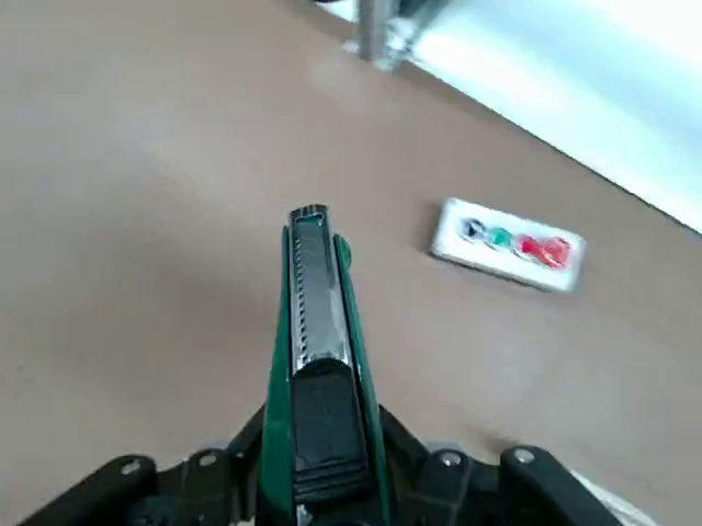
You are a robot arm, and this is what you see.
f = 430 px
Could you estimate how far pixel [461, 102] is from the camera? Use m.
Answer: Around 0.617 m.
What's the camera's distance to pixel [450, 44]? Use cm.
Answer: 61.9 cm, roughly.
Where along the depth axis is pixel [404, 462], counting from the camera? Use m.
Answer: Close to 0.104 m.
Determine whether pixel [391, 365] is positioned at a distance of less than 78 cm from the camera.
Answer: Yes.
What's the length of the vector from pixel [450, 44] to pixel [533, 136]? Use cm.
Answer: I get 18.2 cm.
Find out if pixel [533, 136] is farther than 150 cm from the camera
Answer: No.
